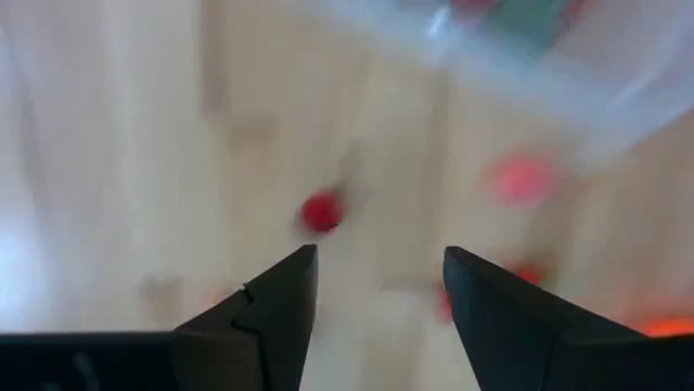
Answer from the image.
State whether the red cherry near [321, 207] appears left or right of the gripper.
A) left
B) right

A

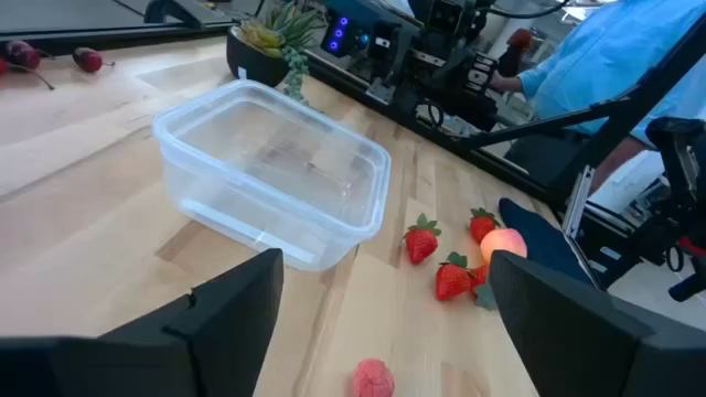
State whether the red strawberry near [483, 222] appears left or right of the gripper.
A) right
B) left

A

